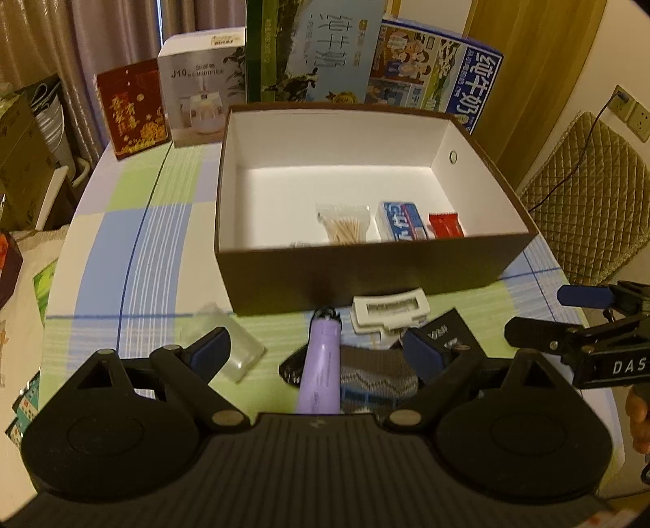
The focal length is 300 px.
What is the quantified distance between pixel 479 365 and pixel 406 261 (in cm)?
19.8

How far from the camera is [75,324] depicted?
0.912 feet

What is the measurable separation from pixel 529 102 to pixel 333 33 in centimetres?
66.8

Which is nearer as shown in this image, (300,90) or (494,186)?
(494,186)

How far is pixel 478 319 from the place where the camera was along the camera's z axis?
34.5 cm

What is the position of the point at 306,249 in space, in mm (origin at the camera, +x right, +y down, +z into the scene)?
(-8, -6, 234)

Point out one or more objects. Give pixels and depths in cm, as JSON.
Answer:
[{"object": "blue pack", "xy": [400, 221], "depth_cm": 37.8}, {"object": "grey sock", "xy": [378, 380], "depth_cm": 26.5}, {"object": "brown box", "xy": [366, 272], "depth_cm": 27.9}, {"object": "purple tube", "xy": [321, 366], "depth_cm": 26.1}, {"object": "red sachet", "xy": [446, 226], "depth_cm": 39.1}, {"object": "checked tablecloth", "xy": [122, 244], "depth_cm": 35.1}]

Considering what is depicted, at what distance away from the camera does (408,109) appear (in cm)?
39.6

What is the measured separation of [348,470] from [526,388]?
0.052 meters

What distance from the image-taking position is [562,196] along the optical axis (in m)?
0.695

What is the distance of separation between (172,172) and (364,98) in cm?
34.8

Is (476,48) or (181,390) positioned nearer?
(181,390)

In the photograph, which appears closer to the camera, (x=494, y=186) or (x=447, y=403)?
(x=447, y=403)

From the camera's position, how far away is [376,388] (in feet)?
0.854

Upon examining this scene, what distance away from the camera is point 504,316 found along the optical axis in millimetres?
350

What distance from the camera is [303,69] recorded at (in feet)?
1.331

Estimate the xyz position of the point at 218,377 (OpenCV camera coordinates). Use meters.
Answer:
(-0.100, 0.121, 0.279)

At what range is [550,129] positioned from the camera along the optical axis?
732 mm
